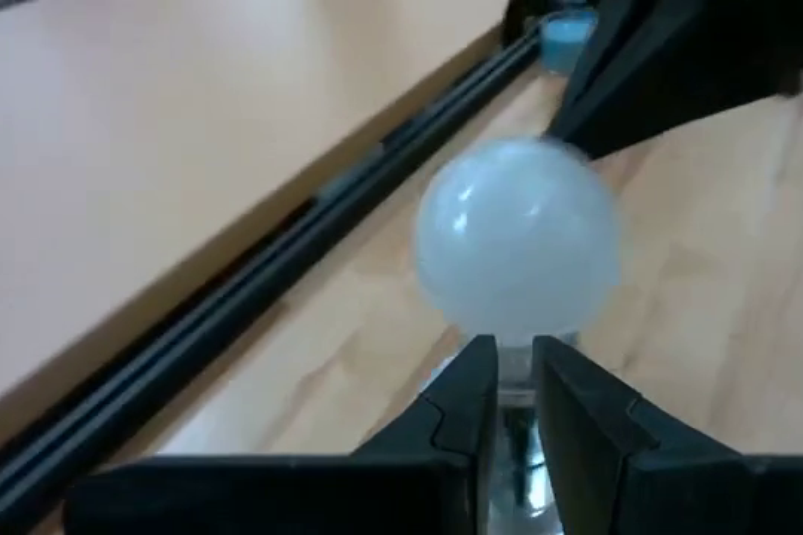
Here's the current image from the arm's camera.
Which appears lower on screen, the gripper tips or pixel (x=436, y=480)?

Pixel (x=436, y=480).

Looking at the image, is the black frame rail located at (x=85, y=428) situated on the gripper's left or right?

left

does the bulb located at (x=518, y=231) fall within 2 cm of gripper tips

No.

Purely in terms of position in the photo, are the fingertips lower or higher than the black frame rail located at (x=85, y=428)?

Higher.

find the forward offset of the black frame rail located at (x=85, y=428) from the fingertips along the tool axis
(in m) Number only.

0.089

